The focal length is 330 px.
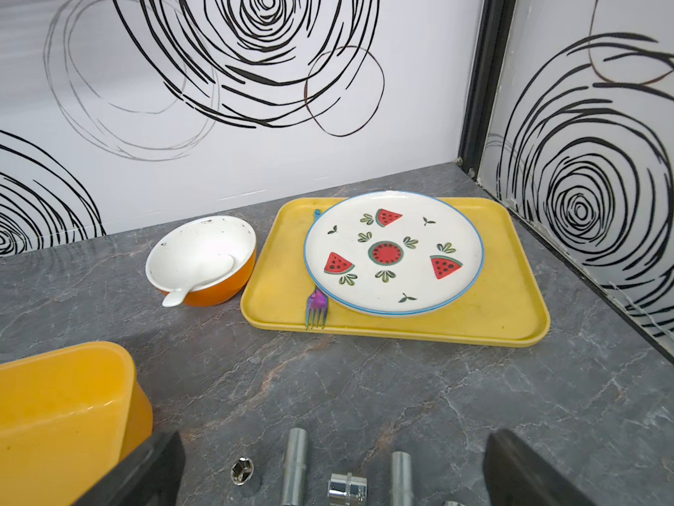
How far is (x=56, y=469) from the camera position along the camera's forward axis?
258mm

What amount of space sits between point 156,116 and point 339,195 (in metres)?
0.278

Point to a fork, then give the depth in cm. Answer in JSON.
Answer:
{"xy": [316, 308], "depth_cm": 35.3}

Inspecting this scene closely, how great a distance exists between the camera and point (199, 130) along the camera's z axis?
0.480 m

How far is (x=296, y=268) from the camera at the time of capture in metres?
0.404

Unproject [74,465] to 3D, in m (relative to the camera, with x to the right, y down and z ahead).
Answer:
(-0.209, 0.158, 0.258)

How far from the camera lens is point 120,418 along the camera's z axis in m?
0.220

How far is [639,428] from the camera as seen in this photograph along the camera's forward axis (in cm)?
25.3

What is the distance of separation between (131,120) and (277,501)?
0.465 m

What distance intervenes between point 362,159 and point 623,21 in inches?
13.22

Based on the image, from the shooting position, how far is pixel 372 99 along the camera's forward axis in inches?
20.26

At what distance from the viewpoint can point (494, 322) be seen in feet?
1.071

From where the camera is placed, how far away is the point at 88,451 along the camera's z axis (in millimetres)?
266

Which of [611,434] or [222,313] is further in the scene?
[222,313]

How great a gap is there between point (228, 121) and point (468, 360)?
42.5 centimetres

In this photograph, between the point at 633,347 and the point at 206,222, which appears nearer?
the point at 633,347

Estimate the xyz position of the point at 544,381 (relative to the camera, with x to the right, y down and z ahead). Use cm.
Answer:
(17.6, 10.2, 28.4)
